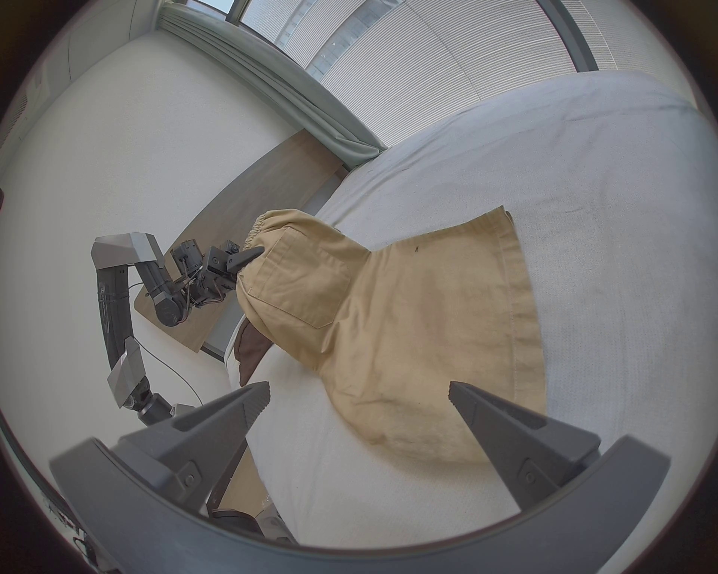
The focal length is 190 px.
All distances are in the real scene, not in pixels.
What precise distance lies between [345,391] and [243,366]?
41.7 centimetres

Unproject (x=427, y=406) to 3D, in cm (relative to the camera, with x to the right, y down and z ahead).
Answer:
(6.1, 10.5, 14.9)

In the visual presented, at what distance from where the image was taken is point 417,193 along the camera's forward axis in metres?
0.402

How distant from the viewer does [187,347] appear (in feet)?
2.303

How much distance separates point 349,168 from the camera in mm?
1280

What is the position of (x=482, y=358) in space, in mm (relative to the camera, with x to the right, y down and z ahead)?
(106, 60, 142)

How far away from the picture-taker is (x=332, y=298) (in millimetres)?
307

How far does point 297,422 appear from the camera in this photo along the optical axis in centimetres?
23.8

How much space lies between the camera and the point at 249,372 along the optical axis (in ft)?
1.435

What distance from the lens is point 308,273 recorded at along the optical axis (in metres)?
0.293

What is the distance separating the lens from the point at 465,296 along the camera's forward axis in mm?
188

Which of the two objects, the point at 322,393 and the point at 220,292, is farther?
the point at 220,292

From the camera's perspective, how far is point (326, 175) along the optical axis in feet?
3.945

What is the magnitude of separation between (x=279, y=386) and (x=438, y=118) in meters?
1.432

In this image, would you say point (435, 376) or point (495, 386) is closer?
point (495, 386)

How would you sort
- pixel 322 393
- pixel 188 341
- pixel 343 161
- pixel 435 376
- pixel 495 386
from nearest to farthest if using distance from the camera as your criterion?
pixel 495 386 < pixel 435 376 < pixel 322 393 < pixel 188 341 < pixel 343 161

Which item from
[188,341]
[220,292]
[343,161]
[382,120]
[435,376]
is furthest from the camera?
[343,161]

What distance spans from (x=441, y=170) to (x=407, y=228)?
20.5 cm

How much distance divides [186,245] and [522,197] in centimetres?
54.1

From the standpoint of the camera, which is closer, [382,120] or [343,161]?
[382,120]

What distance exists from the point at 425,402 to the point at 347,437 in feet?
0.319

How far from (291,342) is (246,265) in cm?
13.7

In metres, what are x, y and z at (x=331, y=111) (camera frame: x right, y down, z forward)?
(-0.165, -1.085, 0.929)
